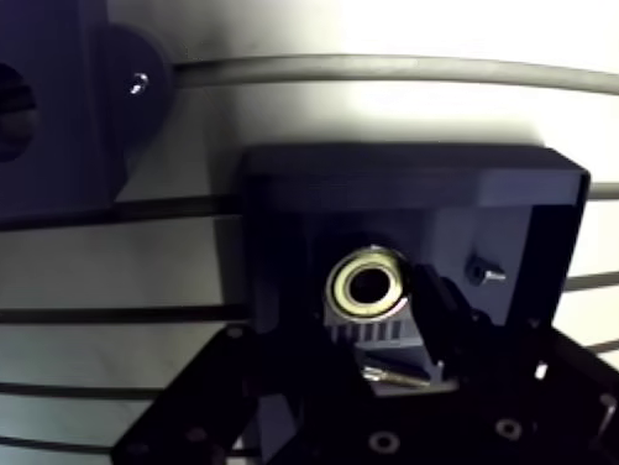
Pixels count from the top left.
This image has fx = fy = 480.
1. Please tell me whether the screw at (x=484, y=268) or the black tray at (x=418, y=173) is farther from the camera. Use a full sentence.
From the camera's viewpoint, the farther of the screw at (x=484, y=268) and the black tray at (x=418, y=173) is the screw.
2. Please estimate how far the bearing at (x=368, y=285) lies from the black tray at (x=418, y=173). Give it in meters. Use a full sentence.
distance from the bearing at (x=368, y=285) to the black tray at (x=418, y=173) is roughly 0.054 m
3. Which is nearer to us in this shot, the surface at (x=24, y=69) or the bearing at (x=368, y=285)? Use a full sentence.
Of the surface at (x=24, y=69) and the bearing at (x=368, y=285), the one in front from the camera's view is the surface at (x=24, y=69).
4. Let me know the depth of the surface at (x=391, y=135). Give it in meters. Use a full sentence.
The distance from the camera to the surface at (x=391, y=135) is 0.170 m.
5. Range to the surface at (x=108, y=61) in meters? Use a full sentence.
The surface at (x=108, y=61) lies at roughly 0.138 m from the camera.
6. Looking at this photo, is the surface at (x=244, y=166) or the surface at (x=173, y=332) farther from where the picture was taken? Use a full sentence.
Checking the surface at (x=244, y=166) against the surface at (x=173, y=332), the farther from the camera turns out to be the surface at (x=173, y=332).
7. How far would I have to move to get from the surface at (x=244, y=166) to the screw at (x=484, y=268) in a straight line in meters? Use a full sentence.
The Euclidean distance from the surface at (x=244, y=166) to the screw at (x=484, y=268) measures 0.106 m.
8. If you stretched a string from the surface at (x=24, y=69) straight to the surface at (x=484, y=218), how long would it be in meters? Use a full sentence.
The distance from the surface at (x=24, y=69) to the surface at (x=484, y=218) is 0.176 m.
